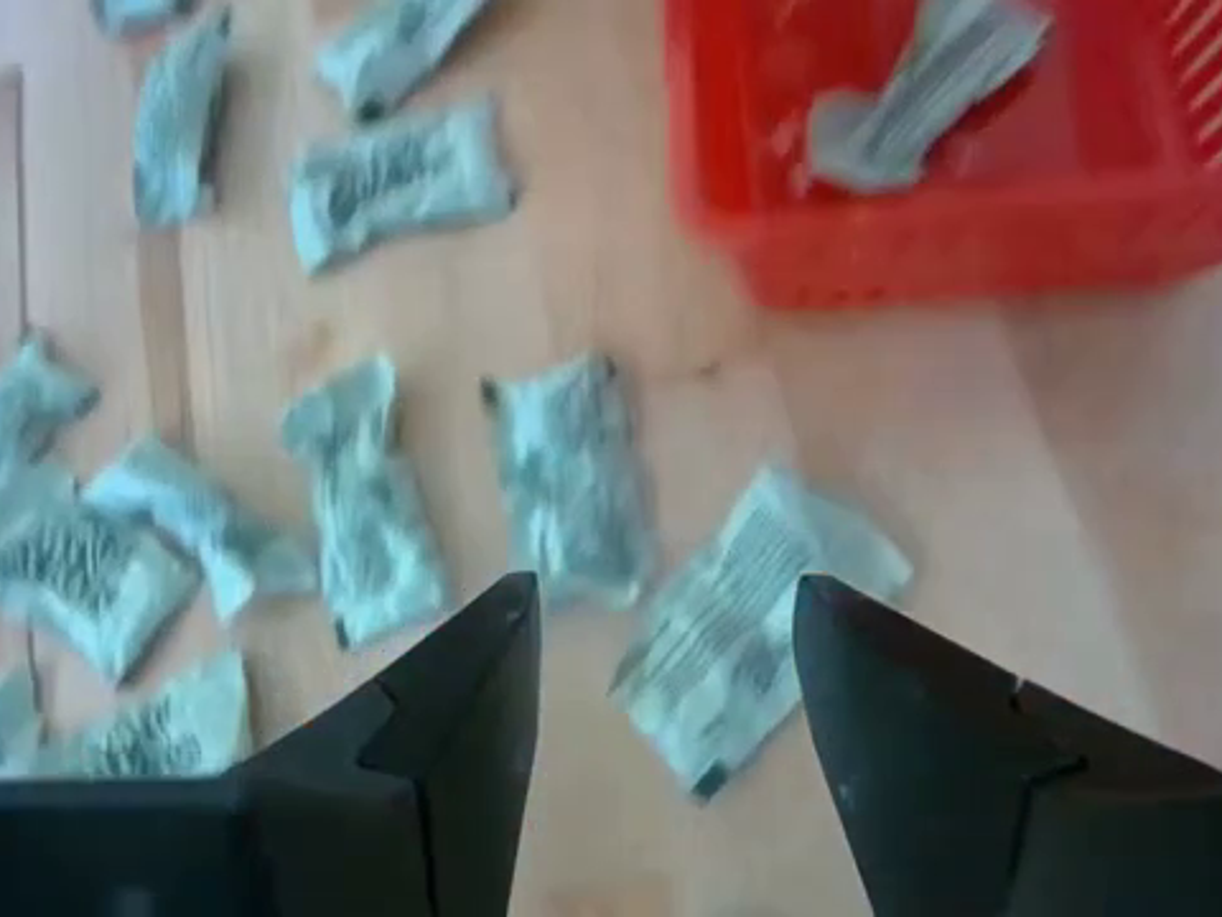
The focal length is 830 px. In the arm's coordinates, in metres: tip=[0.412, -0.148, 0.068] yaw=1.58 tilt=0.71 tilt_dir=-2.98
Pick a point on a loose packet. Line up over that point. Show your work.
Loose packet: pixel (737, 627)
Where the gripper would land: (686, 659)
Offset right in the picture ≈ 0.010 m
Offset up in the picture ≈ 0.006 m
Picture right, in the arm's axes = (cos(yaw), sin(yaw)) = (cos(1.58), sin(1.58)) = (-0.009, 1.000)
Picture up, in the arm's axes = (-sin(yaw), cos(yaw)) = (-1.000, -0.009)
Move = offset right * picture right + offset up * picture up = 0.010 * (-0.009, 1.000) + 0.006 * (-1.000, -0.009) = (-0.006, 0.010) m
Target = tip + move = (0.412, -0.148) + (-0.006, 0.010) = (0.406, -0.138) m
Distance to move = sqrt((-0.006)^2 + 0.010^2) = 0.012 m
Already lined up (within 0.02 m)? 0.012 < 0.02, so yes
